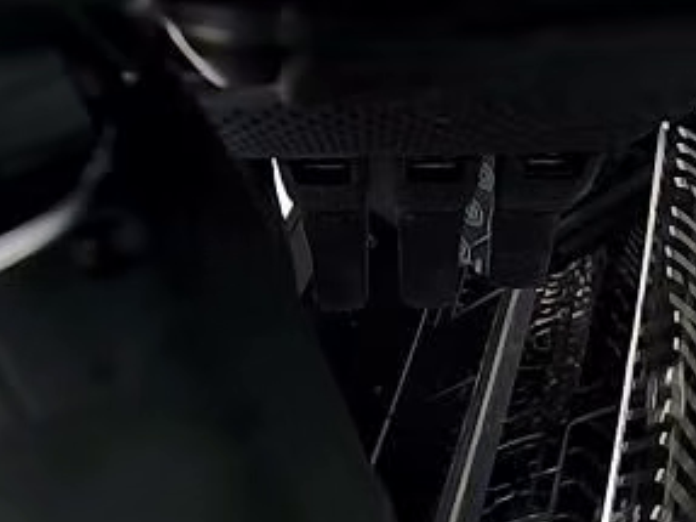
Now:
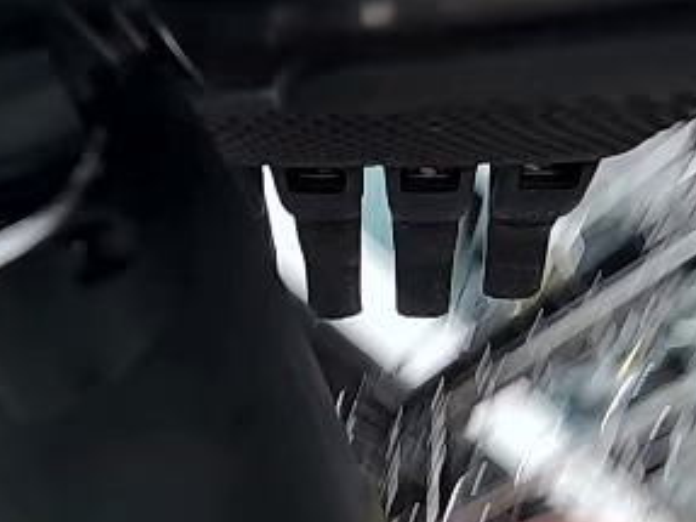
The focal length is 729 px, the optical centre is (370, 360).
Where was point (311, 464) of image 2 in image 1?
on the gripper
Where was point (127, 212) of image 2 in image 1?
on the gripper
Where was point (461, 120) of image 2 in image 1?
on the gripper
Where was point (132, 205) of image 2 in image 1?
on the gripper
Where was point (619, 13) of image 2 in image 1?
on the gripper
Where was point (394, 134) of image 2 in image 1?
on the gripper
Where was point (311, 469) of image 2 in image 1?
on the gripper
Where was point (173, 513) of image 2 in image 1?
on the gripper
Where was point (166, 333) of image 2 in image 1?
on the gripper
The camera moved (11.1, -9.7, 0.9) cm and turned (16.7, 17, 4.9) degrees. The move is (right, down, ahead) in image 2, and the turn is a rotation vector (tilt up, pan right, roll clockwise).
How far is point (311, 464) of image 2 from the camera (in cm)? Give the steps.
Same point in image 1: it moves with the camera, so can't triangulate
Estimated depth ≈ 6.5 cm
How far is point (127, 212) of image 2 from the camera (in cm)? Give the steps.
Same point in image 1: it moves with the camera, so can't triangulate
Estimated depth ≈ 5.0 cm
